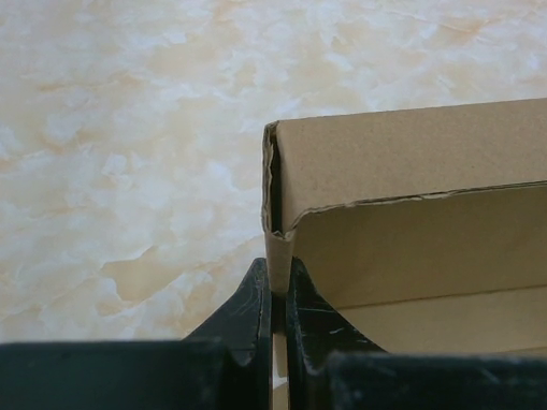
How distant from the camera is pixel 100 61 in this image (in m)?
0.315

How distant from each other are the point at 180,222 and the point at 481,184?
180 mm

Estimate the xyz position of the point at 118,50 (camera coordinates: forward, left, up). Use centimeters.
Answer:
(32.3, 11.8, 11.8)

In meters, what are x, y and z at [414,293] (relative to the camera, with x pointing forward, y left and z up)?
(0.202, -0.068, -0.043)

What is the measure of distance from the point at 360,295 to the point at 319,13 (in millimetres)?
258

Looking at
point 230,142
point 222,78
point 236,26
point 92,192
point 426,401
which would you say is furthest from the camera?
point 236,26

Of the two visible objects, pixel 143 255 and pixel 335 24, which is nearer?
pixel 143 255

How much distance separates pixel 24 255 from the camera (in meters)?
0.226

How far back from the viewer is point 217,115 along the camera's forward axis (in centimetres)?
28.6

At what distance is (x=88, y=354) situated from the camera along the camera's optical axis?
0.110ft

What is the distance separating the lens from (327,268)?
170 mm

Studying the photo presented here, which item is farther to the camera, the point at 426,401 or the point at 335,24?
the point at 335,24

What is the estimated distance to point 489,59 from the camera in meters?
0.324

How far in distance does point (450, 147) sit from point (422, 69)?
9.82 inches

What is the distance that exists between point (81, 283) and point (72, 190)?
6.3 centimetres

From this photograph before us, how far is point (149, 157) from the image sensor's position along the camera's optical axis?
0.265 m

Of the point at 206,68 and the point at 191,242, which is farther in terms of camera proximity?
the point at 206,68

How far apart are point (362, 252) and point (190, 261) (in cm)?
10.2

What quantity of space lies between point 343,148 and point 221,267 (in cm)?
14.4

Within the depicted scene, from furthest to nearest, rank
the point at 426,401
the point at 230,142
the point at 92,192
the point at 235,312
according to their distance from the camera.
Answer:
1. the point at 230,142
2. the point at 92,192
3. the point at 235,312
4. the point at 426,401

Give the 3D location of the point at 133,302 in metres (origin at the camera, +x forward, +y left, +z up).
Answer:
(0.212, 0.071, -0.049)

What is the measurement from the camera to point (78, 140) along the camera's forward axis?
0.273 m

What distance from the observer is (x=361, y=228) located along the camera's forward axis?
0.146 m
